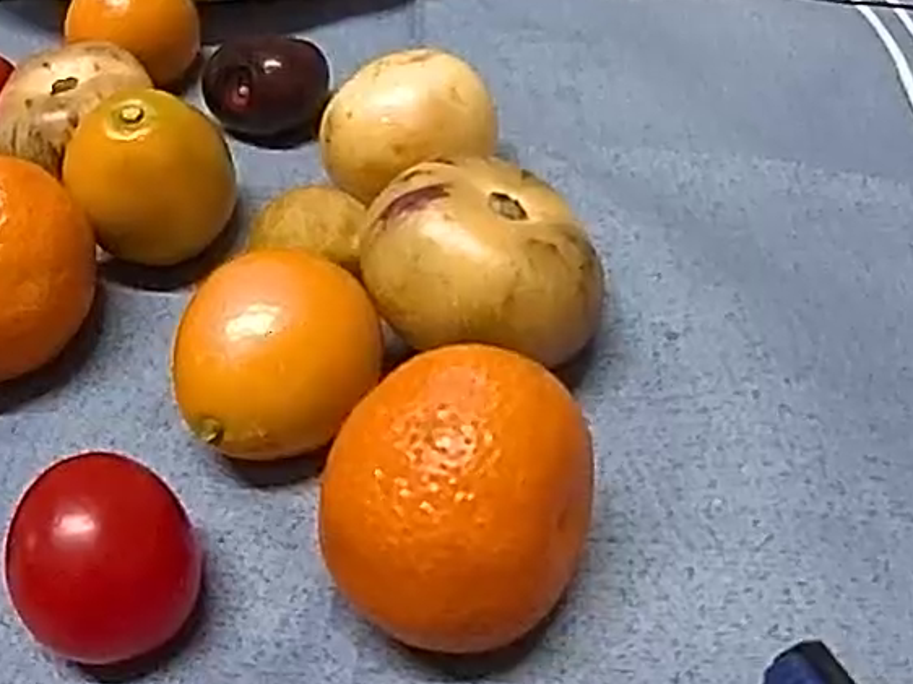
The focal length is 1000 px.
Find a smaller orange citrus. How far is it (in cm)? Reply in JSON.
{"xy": [276, 353], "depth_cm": 16.2}
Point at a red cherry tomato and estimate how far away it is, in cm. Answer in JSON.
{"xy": [103, 556], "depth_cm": 14.1}
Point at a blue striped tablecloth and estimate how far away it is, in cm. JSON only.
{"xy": [850, 450], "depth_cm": 16.5}
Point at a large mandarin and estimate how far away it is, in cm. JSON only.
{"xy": [455, 499], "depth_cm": 12.7}
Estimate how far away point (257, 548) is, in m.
0.166
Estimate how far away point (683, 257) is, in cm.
20.4
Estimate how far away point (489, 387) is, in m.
0.133
